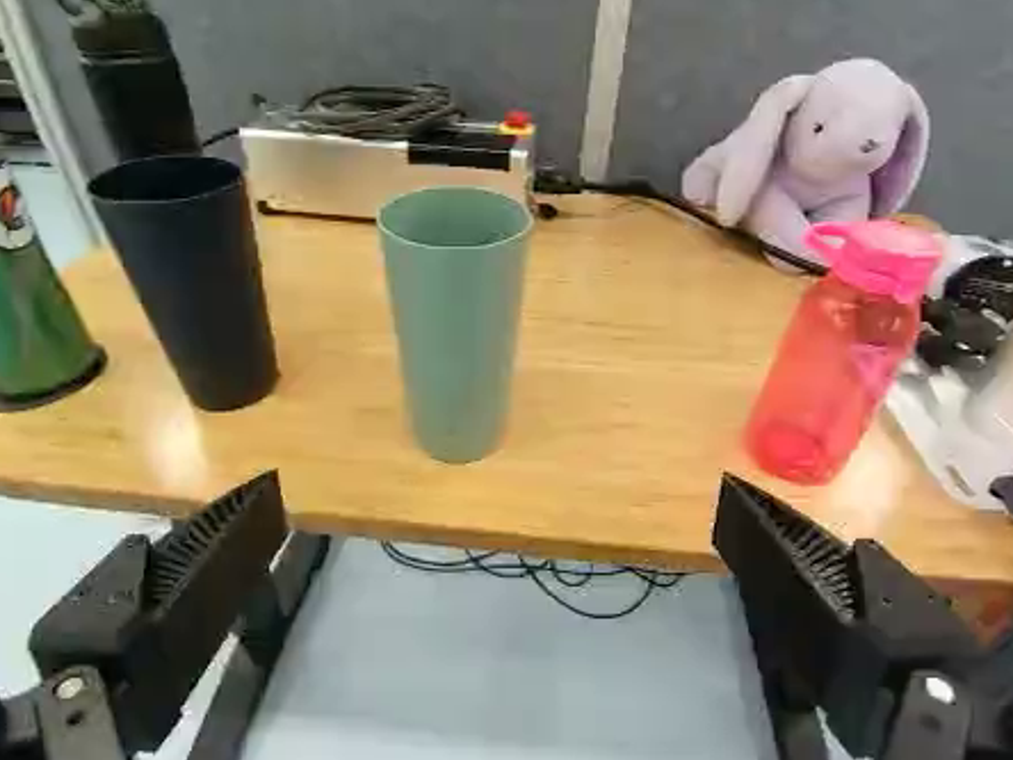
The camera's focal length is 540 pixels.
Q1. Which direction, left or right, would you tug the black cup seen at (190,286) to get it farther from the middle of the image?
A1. Left

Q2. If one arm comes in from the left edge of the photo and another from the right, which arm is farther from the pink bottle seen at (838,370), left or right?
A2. Left

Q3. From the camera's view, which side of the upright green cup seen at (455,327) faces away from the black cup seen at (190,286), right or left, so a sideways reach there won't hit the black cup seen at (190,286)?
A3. Right

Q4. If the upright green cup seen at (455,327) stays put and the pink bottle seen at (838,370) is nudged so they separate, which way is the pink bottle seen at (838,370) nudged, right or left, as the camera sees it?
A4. Right

